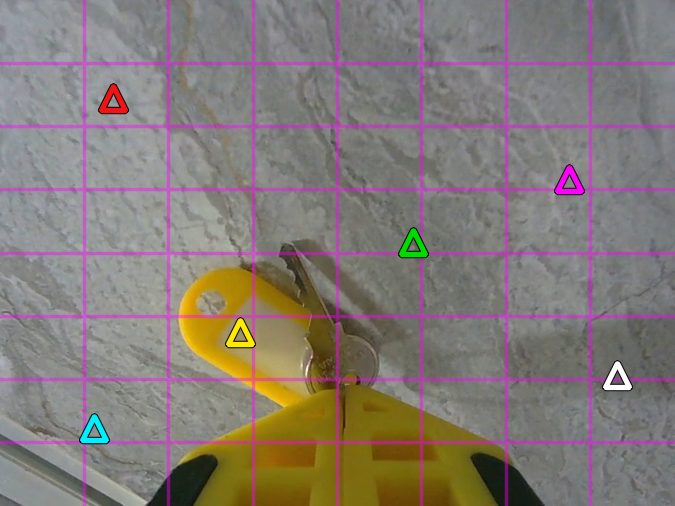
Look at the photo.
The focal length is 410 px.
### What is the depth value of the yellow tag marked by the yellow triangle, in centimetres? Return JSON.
{"estimate_cm": 9.6}

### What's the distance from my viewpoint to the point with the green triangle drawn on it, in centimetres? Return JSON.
{"estimate_cm": 9.0}

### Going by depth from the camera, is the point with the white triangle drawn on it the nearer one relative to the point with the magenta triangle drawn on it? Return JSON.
{"estimate": false}

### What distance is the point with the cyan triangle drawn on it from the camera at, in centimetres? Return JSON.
{"estimate_cm": 12.2}

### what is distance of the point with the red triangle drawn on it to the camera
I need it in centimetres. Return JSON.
{"estimate_cm": 7.8}

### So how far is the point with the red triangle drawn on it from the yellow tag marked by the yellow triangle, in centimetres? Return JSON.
{"estimate_cm": 5.5}

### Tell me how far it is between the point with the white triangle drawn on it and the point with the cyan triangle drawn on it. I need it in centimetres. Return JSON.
{"estimate_cm": 14.7}

